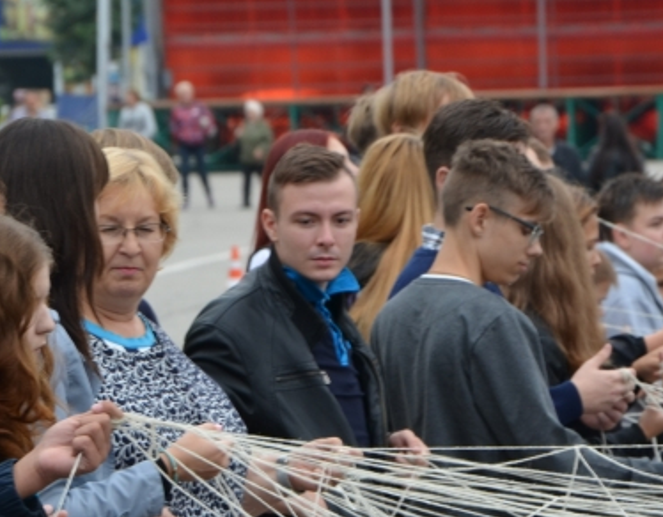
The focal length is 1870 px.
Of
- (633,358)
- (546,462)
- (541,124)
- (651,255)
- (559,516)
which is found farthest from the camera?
(541,124)

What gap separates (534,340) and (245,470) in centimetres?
86

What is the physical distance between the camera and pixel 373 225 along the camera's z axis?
5.28 meters

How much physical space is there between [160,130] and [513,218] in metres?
22.8

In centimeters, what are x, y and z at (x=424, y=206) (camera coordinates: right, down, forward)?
(26, -14, 520)

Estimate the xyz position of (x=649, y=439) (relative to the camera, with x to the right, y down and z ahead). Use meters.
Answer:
(0.90, 0.52, 5.35)

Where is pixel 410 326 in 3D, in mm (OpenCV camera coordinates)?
(184, 160, 4384)

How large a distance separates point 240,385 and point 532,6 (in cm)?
2394

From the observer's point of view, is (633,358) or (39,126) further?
(633,358)

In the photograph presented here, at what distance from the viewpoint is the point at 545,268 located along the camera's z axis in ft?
15.9

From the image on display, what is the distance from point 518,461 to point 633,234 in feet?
7.73

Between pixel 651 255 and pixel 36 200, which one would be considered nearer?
pixel 36 200

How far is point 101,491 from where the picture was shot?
3464mm

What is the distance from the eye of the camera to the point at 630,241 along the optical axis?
6.47 meters

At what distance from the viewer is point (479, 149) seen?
4.41m

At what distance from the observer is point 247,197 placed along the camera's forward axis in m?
23.4

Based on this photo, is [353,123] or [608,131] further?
[608,131]

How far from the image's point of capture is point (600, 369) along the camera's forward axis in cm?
466

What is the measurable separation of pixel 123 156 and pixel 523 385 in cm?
108

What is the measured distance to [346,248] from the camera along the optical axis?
442cm

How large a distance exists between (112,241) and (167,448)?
0.76 meters

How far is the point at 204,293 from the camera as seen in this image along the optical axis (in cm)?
1482

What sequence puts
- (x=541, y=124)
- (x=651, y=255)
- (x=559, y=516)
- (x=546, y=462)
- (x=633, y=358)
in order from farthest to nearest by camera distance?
(x=541, y=124) → (x=651, y=255) → (x=633, y=358) → (x=546, y=462) → (x=559, y=516)
